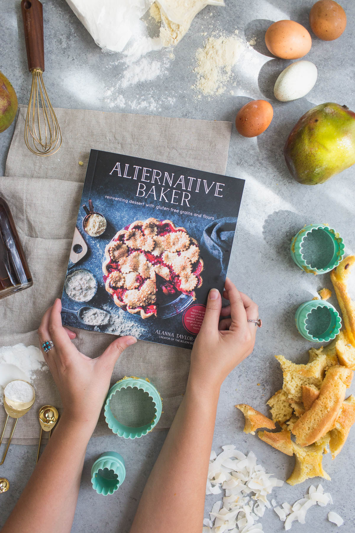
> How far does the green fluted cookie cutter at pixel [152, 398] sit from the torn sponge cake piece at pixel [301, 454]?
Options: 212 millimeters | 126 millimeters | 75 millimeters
212 millimeters
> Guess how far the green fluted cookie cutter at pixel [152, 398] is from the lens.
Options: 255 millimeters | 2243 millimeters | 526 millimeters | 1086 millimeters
526 millimeters
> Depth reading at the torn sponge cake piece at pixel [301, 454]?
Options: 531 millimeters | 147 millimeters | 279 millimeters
531 millimeters
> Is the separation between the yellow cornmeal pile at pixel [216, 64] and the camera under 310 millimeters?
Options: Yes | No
No
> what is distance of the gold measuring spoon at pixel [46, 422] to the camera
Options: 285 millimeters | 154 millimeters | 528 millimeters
528 millimeters
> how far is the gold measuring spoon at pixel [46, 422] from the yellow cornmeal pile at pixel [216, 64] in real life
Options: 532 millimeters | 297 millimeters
532 millimeters
